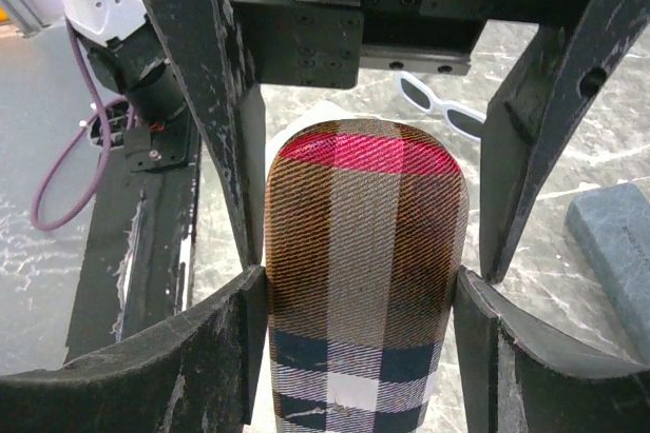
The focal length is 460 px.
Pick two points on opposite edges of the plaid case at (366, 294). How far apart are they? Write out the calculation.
Actual size ~ 5.7 cm
Opposite edges: (270, 294), (452, 294)
Size in the image = 452 - 270 = 182 px
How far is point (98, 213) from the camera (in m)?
0.519
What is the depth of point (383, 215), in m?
0.126
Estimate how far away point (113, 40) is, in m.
0.452
